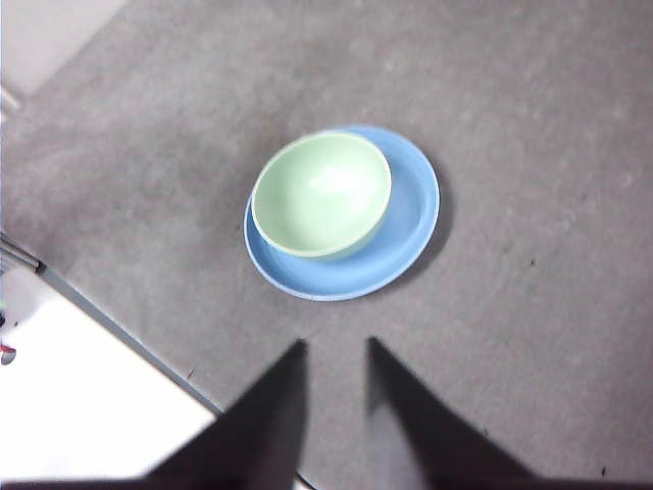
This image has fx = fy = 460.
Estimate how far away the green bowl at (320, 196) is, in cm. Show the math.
True size ≈ 13.5 cm
Opposite edges: (252, 194), (390, 194)
Size in pixels = 390 − 252 = 138 px
Depth = focal length × true size ÷ size in pixels = 460 × 13.5 ÷ 138 = 45.0 cm
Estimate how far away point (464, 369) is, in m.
0.378
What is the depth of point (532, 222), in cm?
42.3
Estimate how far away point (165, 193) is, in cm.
55.5
